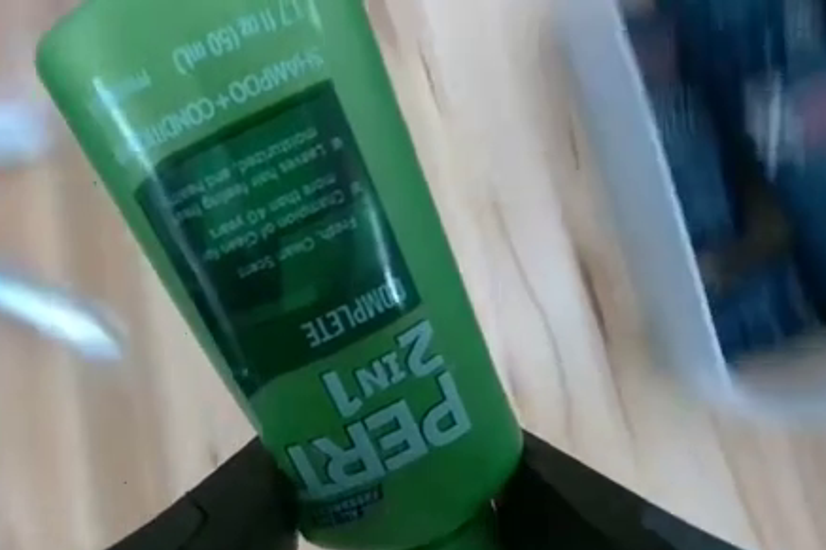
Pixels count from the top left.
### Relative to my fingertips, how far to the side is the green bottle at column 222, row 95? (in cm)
2.4 cm to the left, more or less.

